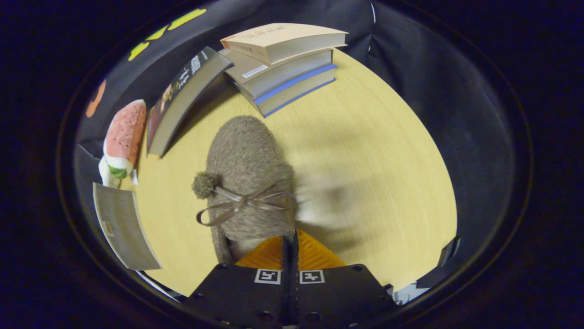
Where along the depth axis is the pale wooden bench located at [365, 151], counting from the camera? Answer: 18.6 centimeters
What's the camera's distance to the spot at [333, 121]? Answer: 20.3 centimeters
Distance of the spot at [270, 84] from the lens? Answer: 17.7 centimeters
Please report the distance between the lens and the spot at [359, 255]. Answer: 14.7 centimeters
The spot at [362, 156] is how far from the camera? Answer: 18.4 centimeters
